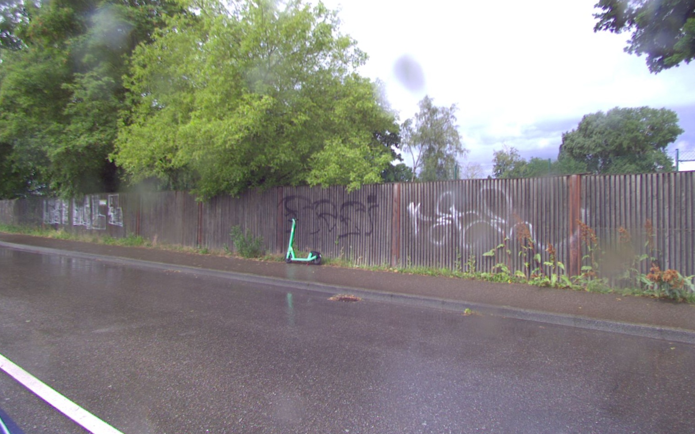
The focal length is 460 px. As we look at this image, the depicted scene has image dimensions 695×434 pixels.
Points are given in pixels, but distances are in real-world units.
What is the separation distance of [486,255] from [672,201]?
3395mm

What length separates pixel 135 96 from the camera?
1641 cm

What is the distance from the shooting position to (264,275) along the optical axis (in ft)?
44.3

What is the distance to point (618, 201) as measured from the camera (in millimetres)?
8021

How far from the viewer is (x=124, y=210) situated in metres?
19.0

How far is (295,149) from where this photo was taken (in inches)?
513

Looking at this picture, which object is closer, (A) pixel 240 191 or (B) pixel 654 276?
(B) pixel 654 276

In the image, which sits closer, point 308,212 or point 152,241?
point 308,212

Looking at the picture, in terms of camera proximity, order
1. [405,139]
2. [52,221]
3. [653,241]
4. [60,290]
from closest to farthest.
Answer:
[653,241]
[60,290]
[52,221]
[405,139]

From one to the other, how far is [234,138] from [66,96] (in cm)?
1172

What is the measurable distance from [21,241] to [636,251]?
79.1 ft

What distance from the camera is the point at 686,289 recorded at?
23.0 feet

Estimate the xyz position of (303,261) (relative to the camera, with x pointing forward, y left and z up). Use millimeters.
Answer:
(11729, 1113, -1100)

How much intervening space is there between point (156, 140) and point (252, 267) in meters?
4.36

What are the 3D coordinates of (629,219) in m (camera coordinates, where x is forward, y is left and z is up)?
(7.87, -4.95, -0.05)

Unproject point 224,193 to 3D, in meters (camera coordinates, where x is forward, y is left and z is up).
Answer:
(14.91, 3.95, 0.74)

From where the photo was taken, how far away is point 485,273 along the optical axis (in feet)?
30.6

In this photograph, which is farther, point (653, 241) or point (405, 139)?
point (405, 139)

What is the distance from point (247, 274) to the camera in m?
13.3

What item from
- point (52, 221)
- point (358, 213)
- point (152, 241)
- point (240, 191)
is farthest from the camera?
point (52, 221)

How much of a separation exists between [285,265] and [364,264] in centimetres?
220

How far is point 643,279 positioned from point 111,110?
1708 centimetres

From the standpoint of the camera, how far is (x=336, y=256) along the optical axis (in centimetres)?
1206
